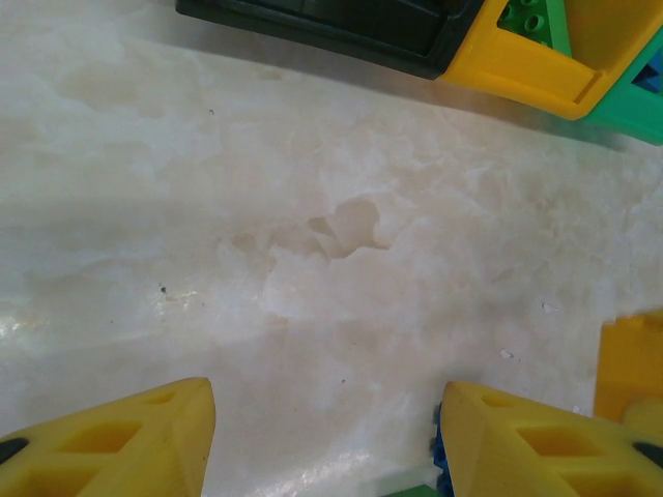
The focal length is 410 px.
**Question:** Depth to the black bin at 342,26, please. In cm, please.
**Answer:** 16.1

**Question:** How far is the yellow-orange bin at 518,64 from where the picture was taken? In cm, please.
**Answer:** 20.4

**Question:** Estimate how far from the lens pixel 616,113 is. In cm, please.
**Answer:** 26.0

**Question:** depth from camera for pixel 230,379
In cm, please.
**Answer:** 16.0

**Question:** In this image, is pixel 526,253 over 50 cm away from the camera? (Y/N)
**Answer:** N.

